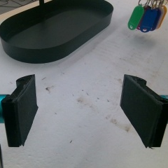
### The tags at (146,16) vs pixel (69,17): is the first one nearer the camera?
yes

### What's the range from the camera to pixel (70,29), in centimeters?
roughly 34.2 centimeters

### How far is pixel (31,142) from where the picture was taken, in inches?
roughly 6.4 inches

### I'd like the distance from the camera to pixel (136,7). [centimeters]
roughly 30.3 centimeters

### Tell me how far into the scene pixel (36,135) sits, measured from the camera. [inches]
roughly 6.6 inches

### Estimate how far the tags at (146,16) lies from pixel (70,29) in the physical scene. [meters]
roughly 0.155 meters

